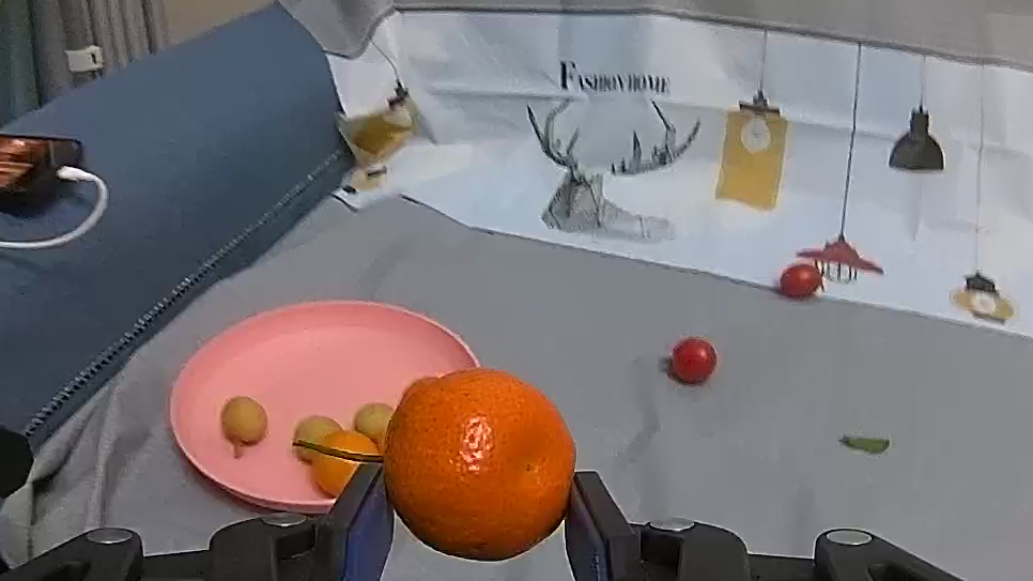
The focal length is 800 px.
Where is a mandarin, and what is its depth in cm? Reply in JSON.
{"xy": [478, 461], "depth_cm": 13.0}
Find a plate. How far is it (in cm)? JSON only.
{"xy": [317, 349], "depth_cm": 54.8}
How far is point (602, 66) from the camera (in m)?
0.78
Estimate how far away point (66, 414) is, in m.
0.46
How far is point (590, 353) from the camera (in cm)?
56.5
